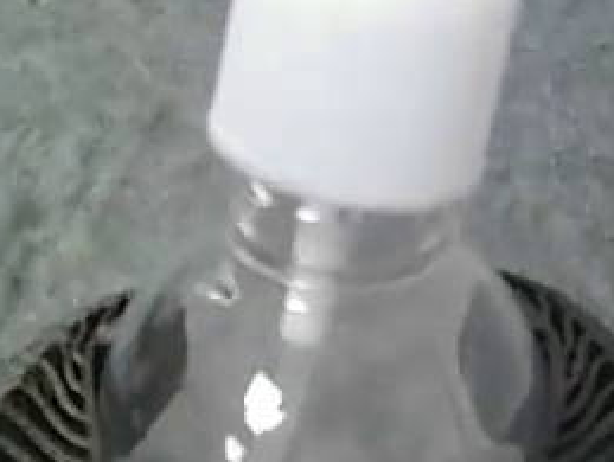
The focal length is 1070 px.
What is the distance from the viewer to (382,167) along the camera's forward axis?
94 mm

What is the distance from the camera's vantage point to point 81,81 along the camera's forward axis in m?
0.41

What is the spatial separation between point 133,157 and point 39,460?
30.2 centimetres

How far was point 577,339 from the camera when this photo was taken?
0.375 ft

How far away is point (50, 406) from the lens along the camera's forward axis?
10.7 centimetres

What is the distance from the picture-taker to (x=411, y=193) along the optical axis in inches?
3.76

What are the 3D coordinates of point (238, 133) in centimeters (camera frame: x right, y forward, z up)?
(-0.6, 9.6, 0.9)

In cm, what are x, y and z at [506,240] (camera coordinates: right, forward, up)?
(7.4, 39.8, -0.4)

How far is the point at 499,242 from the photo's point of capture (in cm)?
39.7

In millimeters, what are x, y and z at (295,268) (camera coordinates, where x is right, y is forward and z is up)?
(-1, 101, -4)

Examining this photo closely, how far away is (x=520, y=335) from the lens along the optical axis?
4.36 inches

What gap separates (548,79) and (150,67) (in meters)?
0.16

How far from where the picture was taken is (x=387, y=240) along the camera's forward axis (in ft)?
0.33

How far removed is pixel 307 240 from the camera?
0.10 meters

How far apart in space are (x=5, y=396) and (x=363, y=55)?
4.8 cm

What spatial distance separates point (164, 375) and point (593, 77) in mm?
354
